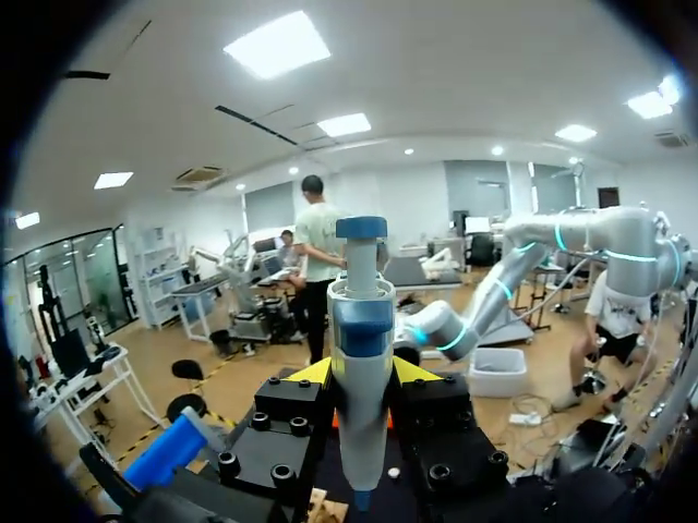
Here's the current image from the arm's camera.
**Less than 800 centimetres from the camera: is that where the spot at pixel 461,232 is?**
yes

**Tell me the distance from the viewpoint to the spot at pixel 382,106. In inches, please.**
Somewhere near 87.6 inches.

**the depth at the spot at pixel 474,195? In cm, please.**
The spot at pixel 474,195 sits about 474.8 centimetres away.

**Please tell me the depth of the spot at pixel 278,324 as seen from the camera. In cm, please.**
280.2 centimetres.

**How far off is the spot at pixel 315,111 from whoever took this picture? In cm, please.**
Depth: 216.1 centimetres.

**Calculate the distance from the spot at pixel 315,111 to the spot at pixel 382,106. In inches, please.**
It's about 30.9 inches.

